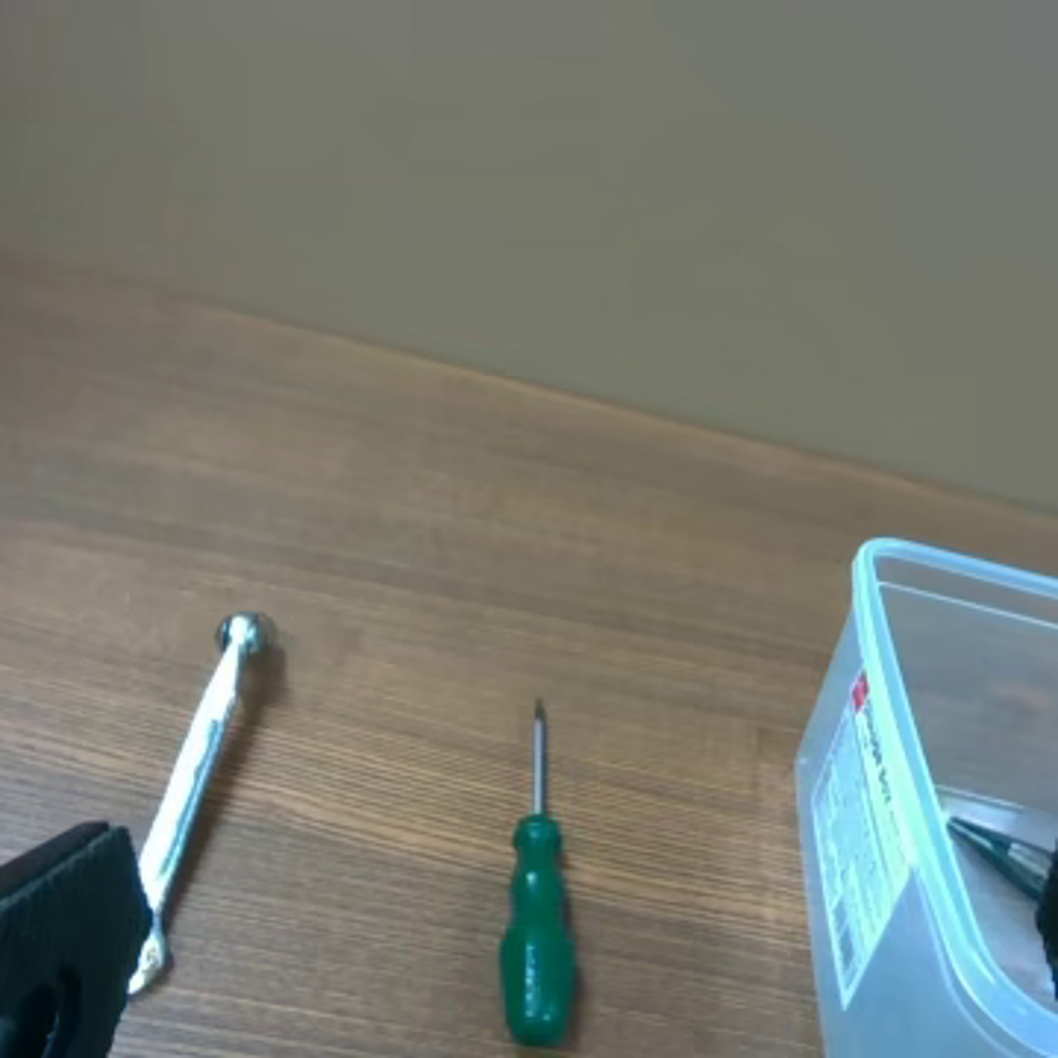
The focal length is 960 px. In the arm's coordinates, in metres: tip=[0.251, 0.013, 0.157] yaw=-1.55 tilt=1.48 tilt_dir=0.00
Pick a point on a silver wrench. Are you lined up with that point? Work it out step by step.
Silver wrench: pixel (251, 633)
Going straight down, the gripper lands: below the image
Gap right in the image ≈ -0.092 m
Gap up in the image ≈ 0.204 m
Image right, in the arm's axes = (cos(yaw), sin(yaw)) = (cos(-1.55), sin(-1.55)) = (0.021, -1.000)
Image up, in the arm's axes = (-sin(yaw), cos(yaw)) = (1.000, 0.021)
Move = gap right · image right + gap up · image up = -0.092 · (0.021, -1.000) + 0.204 · (1.000, 0.021) = (0.202, 0.096) m
New position = tip + move = (0.251, 0.013) + (0.202, 0.096) = (0.453, 0.109) m
Length of the move = √(0.202² + 0.096²) = 0.224 m
Lined up (within 0.02 m)? 0.224 ≥ 0.02, so no
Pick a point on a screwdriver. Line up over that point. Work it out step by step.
Screwdriver: pixel (536, 941)
Going straight down, the gripper lands: below the image
Gap right in the image ≈ 0.018 m
Gap up in the image ≈ 0.101 m
Image right, in the arm's axes = (cos(yaw), sin(yaw)) = (cos(-1.55), sin(-1.55)) = (0.021, -1.000)
Image up, in the arm's axes = (-sin(yaw), cos(yaw)) = (1.000, 0.021)
Move = gap right · image right + gap up · image up = 0.018 · (0.021, -1.000) + 0.101 · (1.000, 0.021) = (0.101, -0.016) m
New position = tip + move = (0.251, 0.013) + (0.101, -0.016) = (0.352, -0.003) m
Length of the move = √(0.101² + (-0.016)²) = 0.102 m
Already lined up (within 0.02 m)? 0.102 ≥ 0.02, so no
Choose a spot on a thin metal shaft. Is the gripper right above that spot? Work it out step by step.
Thin metal shaft: pixel (536, 700)
Going straight down, the gripper lands: below the image
Gap right in the image ≈ 0.013 m
Gap up in the image ≈ 0.215 m
Image right, in the arm's axes = (cos(yaw), sin(yaw)) = (cos(-1.55), sin(-1.55)) = (0.021, -1.000)
Image up, in the arm's axes = (-sin(yaw), cos(yaw)) = (1.000, 0.021)
Move = gap right · image right + gap up · image up = 0.013 · (0.021, -1.000) + 0.215 · (1.000, 0.021) = (0.215, -0.008) m
New position = tip + move = (0.251, 0.013) + (0.215, -0.008) = (0.466, 0.005) m
Length of the move = √(0.215² + (-0.008)²) = 0.215 m
Lined up (within 0.02 m)? 0.215 ≥ 0.02, so no
